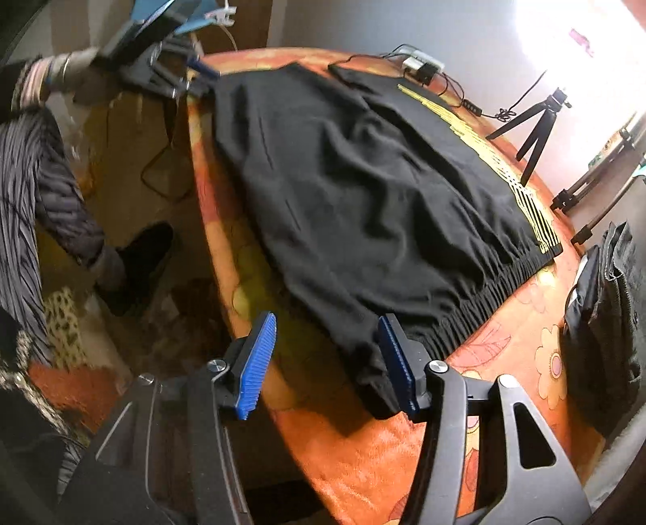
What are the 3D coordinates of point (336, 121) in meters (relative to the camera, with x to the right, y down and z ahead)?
(0.015, -0.158, 0.264)

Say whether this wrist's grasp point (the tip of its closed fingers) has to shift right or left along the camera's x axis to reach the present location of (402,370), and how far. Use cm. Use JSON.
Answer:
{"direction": "right", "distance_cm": 2.5}

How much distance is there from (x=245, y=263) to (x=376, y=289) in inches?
3.57

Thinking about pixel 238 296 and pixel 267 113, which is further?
pixel 267 113

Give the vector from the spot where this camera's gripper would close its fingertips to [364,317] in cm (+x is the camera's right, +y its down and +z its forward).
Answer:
(2.3, 0.0, 1.5)

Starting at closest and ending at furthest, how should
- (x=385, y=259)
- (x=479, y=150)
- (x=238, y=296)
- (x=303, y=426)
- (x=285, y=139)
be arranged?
1. (x=303, y=426)
2. (x=238, y=296)
3. (x=385, y=259)
4. (x=285, y=139)
5. (x=479, y=150)

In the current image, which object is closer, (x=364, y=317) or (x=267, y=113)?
(x=364, y=317)

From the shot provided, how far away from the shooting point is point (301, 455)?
0.362ft

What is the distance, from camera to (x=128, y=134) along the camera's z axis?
71.2cm

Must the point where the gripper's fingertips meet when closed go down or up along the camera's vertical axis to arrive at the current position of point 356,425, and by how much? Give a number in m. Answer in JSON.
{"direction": "down", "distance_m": 0.067}

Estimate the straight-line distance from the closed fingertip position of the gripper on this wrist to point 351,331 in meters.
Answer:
0.017

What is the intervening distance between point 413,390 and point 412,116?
38.2cm

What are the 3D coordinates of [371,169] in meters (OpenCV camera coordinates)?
(0.041, -0.075, 0.207)

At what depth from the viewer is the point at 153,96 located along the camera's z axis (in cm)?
18.3

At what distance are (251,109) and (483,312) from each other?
1.002ft

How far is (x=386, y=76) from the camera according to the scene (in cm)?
43.0

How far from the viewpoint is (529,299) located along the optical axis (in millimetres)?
204

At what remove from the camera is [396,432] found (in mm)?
126

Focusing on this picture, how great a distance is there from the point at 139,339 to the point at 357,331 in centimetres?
52.2

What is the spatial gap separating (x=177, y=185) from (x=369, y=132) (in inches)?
24.14

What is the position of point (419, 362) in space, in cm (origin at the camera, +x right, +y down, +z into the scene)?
(3.3, 3.7, 7.6)

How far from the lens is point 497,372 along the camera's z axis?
0.159 metres

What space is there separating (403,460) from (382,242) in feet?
0.525

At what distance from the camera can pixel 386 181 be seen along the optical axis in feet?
0.646

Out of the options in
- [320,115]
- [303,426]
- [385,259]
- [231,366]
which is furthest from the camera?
[320,115]

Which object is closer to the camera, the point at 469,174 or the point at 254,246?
the point at 254,246

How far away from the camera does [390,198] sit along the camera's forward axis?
0.193 meters
